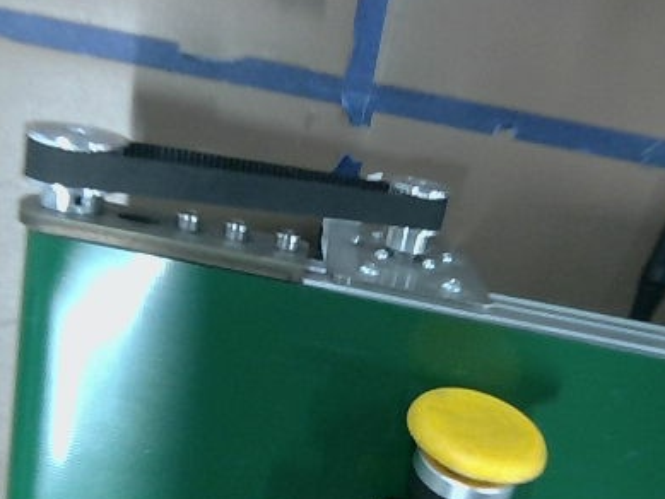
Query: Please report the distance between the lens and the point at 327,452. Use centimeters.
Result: Approximately 23.3 cm
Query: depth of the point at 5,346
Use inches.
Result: Approximately 11.9 in
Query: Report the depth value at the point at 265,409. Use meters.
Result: Approximately 0.230 m
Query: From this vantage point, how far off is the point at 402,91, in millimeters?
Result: Approximately 275 mm
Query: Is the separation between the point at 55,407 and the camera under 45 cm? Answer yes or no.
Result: Yes
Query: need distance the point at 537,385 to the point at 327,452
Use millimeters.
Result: Approximately 64 mm
